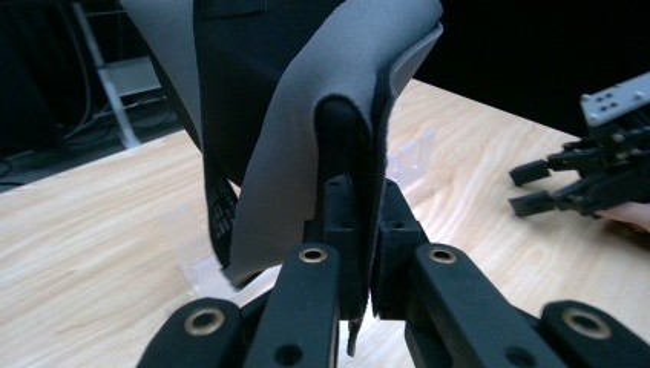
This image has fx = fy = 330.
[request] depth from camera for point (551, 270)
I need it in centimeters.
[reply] Depth: 38.6 centimeters.
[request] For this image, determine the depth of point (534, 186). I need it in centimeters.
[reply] I'd say 48.9 centimeters.
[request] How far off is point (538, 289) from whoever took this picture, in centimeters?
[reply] Point (538, 289) sits about 36.8 centimeters away.
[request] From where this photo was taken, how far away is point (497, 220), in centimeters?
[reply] It's about 44.2 centimeters away.
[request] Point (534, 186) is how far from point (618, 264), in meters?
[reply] Around 0.138 meters.
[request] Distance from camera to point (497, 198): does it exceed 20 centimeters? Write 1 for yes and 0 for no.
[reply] 1
